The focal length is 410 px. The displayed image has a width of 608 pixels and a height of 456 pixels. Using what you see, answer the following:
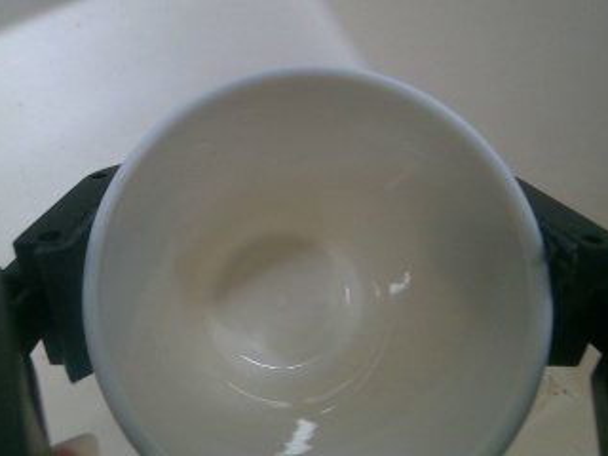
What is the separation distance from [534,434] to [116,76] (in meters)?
0.225

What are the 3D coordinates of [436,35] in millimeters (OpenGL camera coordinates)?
(60, 88, -193)

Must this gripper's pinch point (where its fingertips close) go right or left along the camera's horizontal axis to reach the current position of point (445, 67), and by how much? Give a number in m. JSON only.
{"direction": "right", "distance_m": 0.067}

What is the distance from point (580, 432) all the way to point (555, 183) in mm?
97

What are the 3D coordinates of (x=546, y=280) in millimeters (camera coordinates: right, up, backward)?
(40, -9, -72)

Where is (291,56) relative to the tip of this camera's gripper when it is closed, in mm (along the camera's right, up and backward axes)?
(-2, 75, -82)

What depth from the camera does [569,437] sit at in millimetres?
164

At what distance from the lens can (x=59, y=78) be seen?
6.94 inches

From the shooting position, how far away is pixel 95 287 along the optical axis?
6.5cm

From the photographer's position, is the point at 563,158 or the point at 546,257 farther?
the point at 563,158

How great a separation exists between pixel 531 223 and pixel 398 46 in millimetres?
147

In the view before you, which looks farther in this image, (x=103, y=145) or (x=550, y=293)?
(x=103, y=145)

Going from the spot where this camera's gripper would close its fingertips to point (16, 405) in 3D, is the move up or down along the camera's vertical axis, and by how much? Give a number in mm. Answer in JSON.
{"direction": "down", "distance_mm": 24}

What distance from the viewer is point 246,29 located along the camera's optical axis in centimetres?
19.1

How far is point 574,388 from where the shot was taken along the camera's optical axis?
0.166 m

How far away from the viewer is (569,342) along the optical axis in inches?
2.94

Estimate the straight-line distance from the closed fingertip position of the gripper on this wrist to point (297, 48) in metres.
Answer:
0.114

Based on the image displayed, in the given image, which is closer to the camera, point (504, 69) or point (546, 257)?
point (546, 257)

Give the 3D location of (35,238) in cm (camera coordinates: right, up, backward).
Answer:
(-4.3, -0.2, -6.3)

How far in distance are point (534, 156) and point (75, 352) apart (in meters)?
0.186

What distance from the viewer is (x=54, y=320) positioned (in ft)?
0.215

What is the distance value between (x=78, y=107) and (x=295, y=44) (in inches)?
4.02

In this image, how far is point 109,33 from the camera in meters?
0.183

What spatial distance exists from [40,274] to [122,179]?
0.81 inches

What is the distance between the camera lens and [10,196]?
16.4 centimetres
